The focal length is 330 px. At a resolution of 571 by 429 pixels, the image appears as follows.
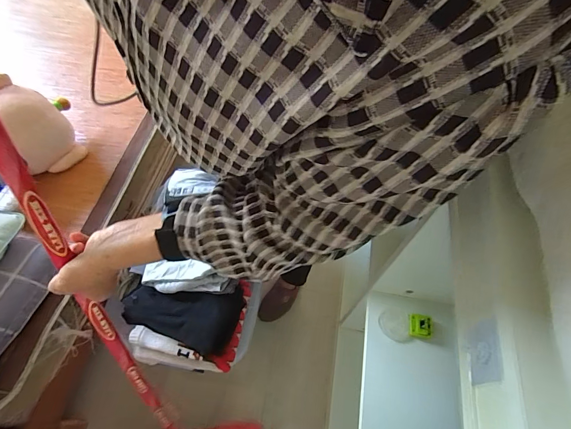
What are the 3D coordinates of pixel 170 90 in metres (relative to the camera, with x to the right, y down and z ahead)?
(-0.074, -0.080, 0.216)

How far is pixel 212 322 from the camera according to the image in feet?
2.256

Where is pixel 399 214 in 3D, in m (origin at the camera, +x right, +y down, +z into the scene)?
(0.081, 0.000, 0.237)

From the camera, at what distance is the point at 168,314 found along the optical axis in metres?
0.697

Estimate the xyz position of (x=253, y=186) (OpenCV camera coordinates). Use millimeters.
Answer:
(-32, -28, 330)

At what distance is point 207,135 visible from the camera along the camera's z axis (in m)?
0.230

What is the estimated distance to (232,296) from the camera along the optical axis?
71.5 centimetres

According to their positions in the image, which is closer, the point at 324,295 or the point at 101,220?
the point at 101,220

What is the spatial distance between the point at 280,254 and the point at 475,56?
0.222 meters

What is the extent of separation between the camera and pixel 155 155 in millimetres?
1082

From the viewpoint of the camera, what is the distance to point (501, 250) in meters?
0.267

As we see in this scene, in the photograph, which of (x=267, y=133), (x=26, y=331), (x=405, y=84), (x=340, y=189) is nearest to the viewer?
(x=405, y=84)

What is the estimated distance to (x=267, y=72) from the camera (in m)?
0.169

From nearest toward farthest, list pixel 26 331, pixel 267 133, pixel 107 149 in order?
pixel 267 133
pixel 26 331
pixel 107 149

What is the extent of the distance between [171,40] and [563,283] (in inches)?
10.86

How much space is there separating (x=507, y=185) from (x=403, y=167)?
15.5 cm

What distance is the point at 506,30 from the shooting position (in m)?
0.117

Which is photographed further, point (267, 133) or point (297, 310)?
point (297, 310)

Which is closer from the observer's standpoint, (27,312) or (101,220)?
(27,312)

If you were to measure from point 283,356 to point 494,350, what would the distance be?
35.89 inches

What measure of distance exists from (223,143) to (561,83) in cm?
17.9

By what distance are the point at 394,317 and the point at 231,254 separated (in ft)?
1.502

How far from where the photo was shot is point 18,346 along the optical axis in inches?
24.96
